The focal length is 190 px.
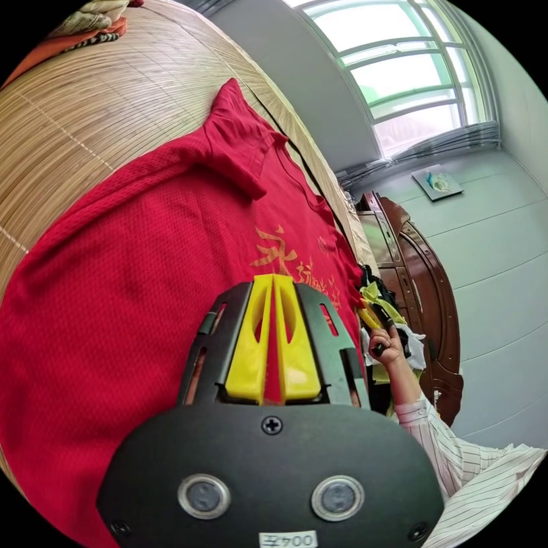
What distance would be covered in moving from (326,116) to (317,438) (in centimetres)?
274.2

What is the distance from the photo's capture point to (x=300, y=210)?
42.0cm

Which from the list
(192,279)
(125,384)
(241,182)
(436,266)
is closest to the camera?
(125,384)

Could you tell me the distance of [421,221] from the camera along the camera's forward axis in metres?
1.814

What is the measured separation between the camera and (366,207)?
216.9 cm

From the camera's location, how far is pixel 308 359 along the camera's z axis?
2.82 inches

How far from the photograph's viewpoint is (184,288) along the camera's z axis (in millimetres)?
134

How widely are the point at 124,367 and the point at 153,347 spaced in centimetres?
2.4

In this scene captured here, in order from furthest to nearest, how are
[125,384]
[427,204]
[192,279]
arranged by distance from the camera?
[427,204]
[192,279]
[125,384]

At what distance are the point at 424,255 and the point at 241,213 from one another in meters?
2.079

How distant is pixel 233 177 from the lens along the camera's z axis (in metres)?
0.211

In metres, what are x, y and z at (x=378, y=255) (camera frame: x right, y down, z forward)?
(1.043, -0.191, 1.694)

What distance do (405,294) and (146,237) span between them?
70.28 inches

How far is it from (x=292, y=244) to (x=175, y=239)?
222 millimetres

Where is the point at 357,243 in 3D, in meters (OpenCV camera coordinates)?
(0.724, -0.267, 1.520)

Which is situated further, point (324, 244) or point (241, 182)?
point (324, 244)

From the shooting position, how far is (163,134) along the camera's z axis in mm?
144

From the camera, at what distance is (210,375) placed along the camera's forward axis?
6.3cm

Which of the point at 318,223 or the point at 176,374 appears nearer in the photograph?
the point at 176,374

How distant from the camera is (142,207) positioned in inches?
4.48

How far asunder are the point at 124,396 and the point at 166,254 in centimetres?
10.3

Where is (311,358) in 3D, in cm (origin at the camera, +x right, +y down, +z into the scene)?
(1.6, 3.5, 7.2)

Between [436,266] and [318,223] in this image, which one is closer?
[318,223]
